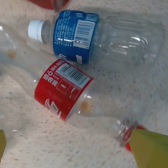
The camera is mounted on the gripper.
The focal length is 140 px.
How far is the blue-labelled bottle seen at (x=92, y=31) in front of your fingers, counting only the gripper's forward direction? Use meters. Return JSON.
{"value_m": 0.091}

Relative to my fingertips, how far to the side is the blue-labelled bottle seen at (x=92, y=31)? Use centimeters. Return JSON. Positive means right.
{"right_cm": 2.8}

